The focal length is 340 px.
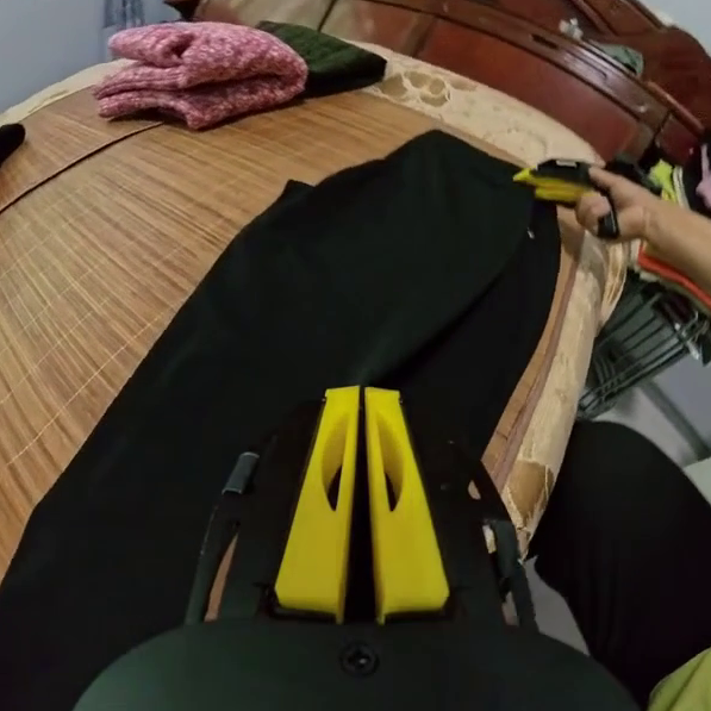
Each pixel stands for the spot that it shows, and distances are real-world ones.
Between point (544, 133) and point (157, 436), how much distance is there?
1.35 m

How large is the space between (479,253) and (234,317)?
0.41 metres

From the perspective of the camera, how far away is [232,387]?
33.2 cm

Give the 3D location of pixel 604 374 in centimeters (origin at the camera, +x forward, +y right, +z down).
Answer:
(148.8, 131.3, 6.4)

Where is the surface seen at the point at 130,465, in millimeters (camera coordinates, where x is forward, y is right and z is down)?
(266, -215, 98)

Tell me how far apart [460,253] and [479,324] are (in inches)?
5.64

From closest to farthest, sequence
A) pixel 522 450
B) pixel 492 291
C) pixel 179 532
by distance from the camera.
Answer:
pixel 179 532
pixel 522 450
pixel 492 291

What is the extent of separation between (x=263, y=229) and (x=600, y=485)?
61.0cm

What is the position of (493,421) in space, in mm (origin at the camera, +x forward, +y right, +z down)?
(385, 170, 77)

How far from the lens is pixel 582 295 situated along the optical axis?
58.5 centimetres

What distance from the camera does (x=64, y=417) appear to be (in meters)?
0.30

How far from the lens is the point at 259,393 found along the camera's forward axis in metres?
0.34

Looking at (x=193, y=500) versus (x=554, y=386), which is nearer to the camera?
(x=193, y=500)

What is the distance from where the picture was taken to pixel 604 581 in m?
0.32

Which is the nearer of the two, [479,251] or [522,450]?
[522,450]

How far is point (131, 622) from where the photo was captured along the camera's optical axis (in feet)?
0.64

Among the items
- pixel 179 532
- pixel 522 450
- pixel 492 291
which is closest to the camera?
pixel 179 532

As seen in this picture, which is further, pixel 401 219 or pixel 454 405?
pixel 401 219

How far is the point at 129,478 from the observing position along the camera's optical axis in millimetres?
259

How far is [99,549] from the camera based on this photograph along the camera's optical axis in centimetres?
21.7

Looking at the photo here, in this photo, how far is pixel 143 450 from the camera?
275mm

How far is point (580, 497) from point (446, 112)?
1197 millimetres

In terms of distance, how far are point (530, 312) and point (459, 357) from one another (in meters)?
0.18
